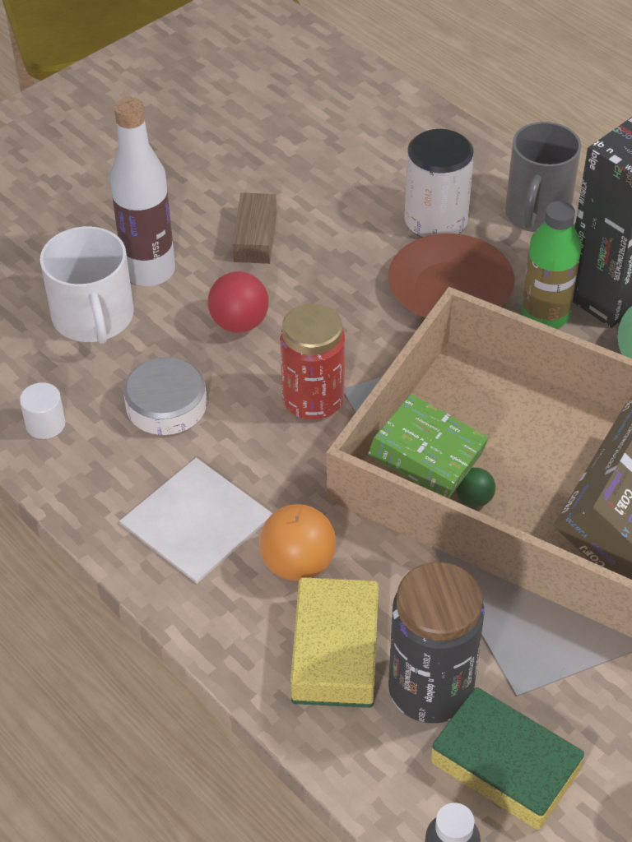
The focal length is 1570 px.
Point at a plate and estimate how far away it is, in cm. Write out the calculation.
Position in the image: (449, 267)
Opposite edges: (389, 281), (509, 264)
Size in the image = sqrt((509 - 389)**2 + (281 - 264)**2) = 121 px
Physical size ~ 13.7 cm
Depth = focal length * physical size / size in the image = 1570 * 13.7 / 121 = 177.8 cm
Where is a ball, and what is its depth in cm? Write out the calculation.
Position in the image: (238, 302)
Opposite edges: (216, 280), (259, 323)
Size in the image = sqrt((259 - 216)**2 + (323 - 280)**2) = 61 px
Physical size ~ 6.5 cm
Depth = focal length * physical size / size in the image = 1570 * 6.5 / 61 = 167.3 cm
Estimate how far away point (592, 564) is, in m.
1.43
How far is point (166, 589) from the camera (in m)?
1.51
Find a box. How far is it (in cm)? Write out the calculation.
Position in the image: (428, 446)
Opposite edges: (387, 422), (469, 469)
Size in the image = sqrt((469 - 387)**2 + (469 - 422)**2) = 95 px
Physical size ~ 9.2 cm
Depth = focal length * physical size / size in the image = 1570 * 9.2 / 95 = 152.0 cm
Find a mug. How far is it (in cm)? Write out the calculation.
Position in the image: (541, 178)
Opposite edges: (510, 172), (575, 181)
Size in the image = sqrt((575 - 510)**2 + (181 - 172)**2) = 66 px
Physical size ~ 7.4 cm
Depth = focal length * physical size / size in the image = 1570 * 7.4 / 66 = 176.0 cm
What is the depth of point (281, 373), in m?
1.62
